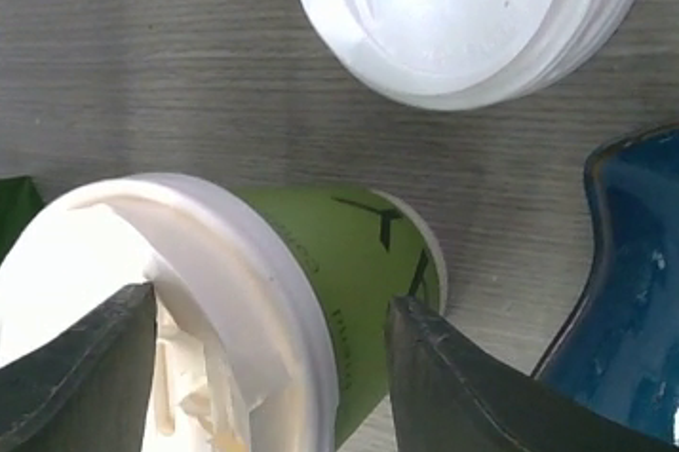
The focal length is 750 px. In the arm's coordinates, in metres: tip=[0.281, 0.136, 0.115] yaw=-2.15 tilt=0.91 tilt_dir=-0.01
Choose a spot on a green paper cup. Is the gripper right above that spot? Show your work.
Green paper cup: pixel (276, 282)
Spot straight below the gripper: (268, 313)
Offset right in the picture ≈ 0.005 m
Offset up in the picture ≈ 0.008 m
Picture right, in the arm's axes = (cos(yaw), sin(yaw)) = (cos(-2.15), sin(-2.15)) = (-0.547, -0.837)
Picture up, in the arm's axes = (-sin(yaw), cos(yaw)) = (0.837, -0.547)
Move = offset right × picture right + offset up × picture up = 0.005 × (-0.547, -0.837) + 0.008 × (0.837, -0.547) = (0.004, -0.009) m
Target = tip + move = (0.281, 0.136) + (0.004, -0.009) = (0.285, 0.127) m
Length of the move = √(0.004² + (-0.009)²) = 0.010 m
Lined up (within 0.02 m)? 0.010 < 0.02, so yes
